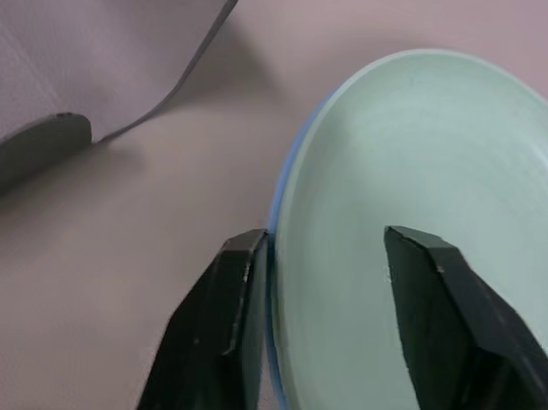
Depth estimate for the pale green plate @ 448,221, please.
about 6.5 inches

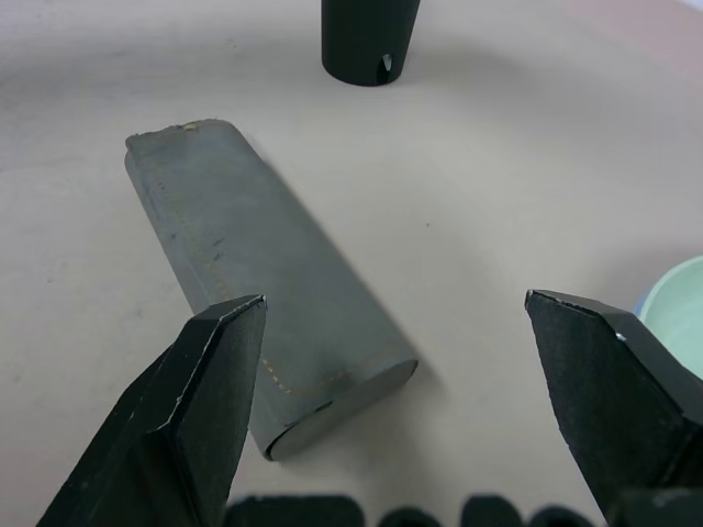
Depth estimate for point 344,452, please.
about 5.3 inches

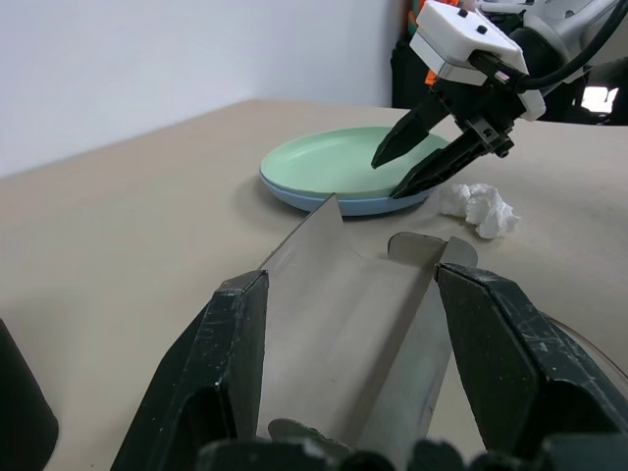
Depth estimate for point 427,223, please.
about 13.0 inches

